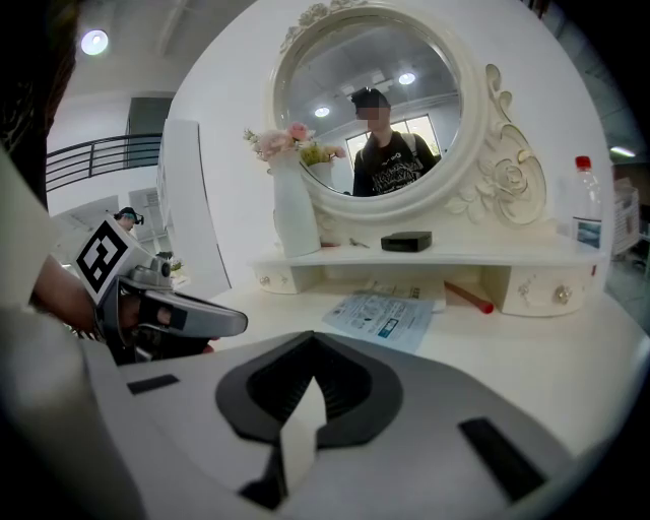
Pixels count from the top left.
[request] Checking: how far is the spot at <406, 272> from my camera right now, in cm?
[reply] 28.3
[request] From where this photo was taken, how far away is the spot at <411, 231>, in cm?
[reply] 26.6
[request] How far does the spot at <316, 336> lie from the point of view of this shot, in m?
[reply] 0.095
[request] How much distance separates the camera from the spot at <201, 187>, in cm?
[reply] 80.0
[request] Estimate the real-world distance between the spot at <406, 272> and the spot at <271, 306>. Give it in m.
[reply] 0.293
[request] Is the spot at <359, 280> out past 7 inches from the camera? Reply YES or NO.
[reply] YES.
